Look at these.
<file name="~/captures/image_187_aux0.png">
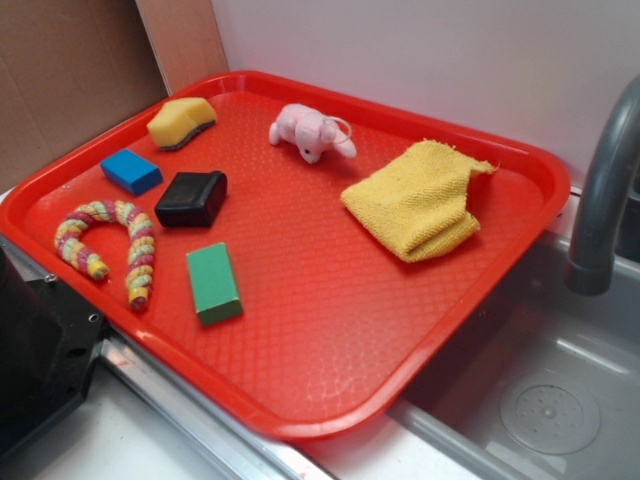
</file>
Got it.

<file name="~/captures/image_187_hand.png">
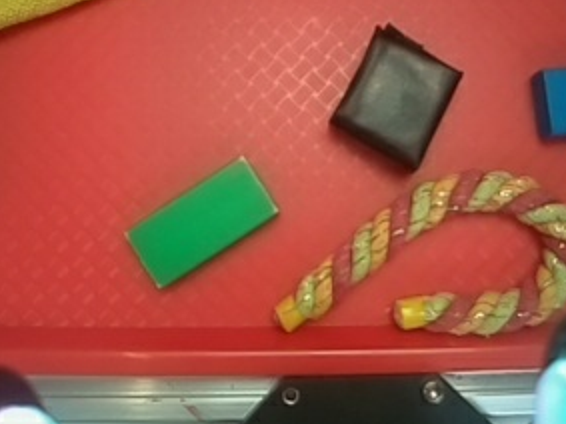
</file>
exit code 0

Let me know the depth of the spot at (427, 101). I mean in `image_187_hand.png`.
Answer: 28.3 centimetres
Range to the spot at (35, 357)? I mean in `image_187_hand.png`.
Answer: 28.4 centimetres
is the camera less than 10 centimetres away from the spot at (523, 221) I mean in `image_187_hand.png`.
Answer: no
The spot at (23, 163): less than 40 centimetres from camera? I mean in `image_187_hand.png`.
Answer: yes
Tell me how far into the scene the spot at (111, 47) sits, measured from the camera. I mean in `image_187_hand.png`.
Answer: 30.1 centimetres
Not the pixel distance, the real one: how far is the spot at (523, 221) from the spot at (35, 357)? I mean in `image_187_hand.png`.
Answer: 21.9 centimetres
